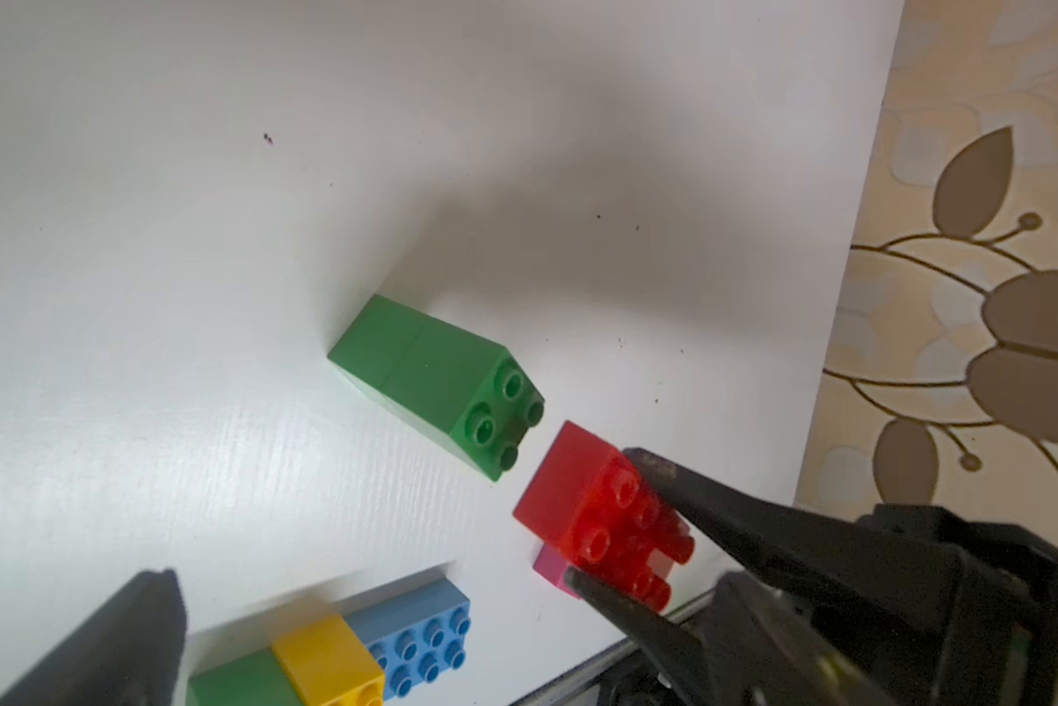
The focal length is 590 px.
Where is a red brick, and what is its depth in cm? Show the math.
Location: (596, 520)
Endpoints: (537, 472), (686, 560)
Span in the image = sqrt((686 - 537)**2 + (560 - 472)**2) = 173 px
True span ~ 5.5 cm
Distance = focal length * true span / span in the image = 590 * 5.5 / 173 = 18.8 cm
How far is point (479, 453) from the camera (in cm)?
18.2
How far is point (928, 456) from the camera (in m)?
0.608
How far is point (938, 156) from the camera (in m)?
0.621
